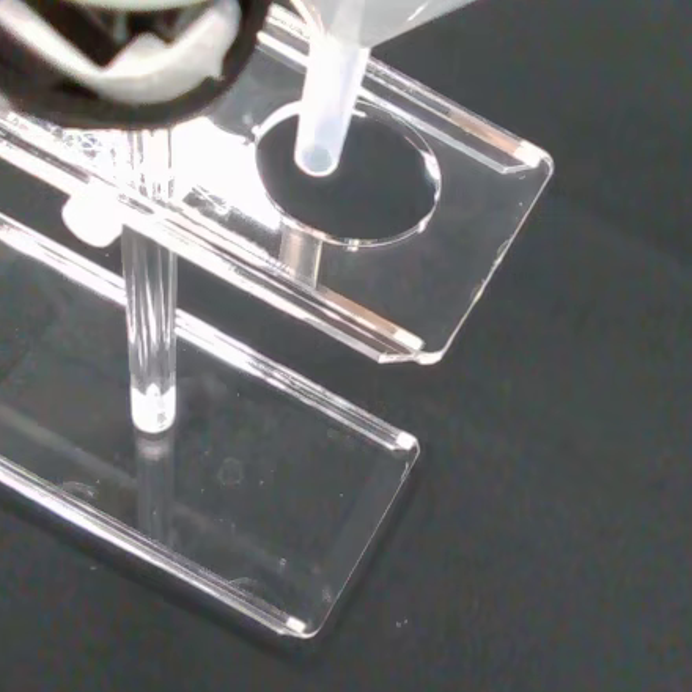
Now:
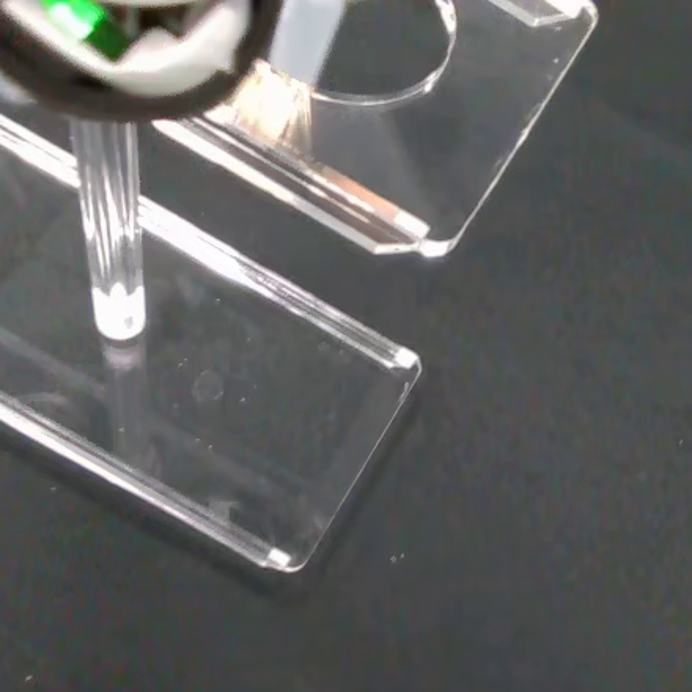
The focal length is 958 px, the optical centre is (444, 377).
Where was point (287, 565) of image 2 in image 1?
[302, 632]
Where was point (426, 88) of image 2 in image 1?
[420, 229]
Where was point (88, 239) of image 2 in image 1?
[131, 346]
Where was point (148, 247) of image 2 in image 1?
[180, 351]
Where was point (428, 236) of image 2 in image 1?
[422, 349]
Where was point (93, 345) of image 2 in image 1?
[128, 438]
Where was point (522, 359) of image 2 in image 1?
[510, 439]
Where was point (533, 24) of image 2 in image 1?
[503, 172]
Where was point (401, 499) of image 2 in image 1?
[404, 569]
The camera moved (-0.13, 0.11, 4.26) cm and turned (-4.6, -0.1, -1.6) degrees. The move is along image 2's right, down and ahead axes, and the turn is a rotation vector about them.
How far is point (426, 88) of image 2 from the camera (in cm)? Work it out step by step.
In image 1: (420, 229)
Lens distortion: small
Corrected for the turn = (420, 229) rotated by (4.6, 0.1, 1.6) degrees = (427, 149)
Shift in y = 149 - 88 = 61 px
Pixels from centre = 149 - 377 = -228 px
Depth = (focal length * move down - pixels from centre * move ahead) / shift = (958 * 0.11 - (-228) * 4.26) / 61 = (105.38 - (-971.28)) / 61 = 1076.66 / 61 = 17.7 cm
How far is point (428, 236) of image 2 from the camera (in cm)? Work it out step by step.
In image 1: (422, 349)
Lens distortion: small
Corrected for the turn = (422, 349) rotated by (4.6, 0.1, 1.6) degrees = (425, 271)
Shift in y = 271 - 236 = 35 px
Pixels from centre = 271 - 377 = -106 px
Depth = (focal length * move down - pixels from centre * move ahead) / shift = (958 * 0.11 - (-106) * 4.26) / 35 = (105.38 - (-451.56)) / 35 = 556.94 / 35 = 15.9 cm
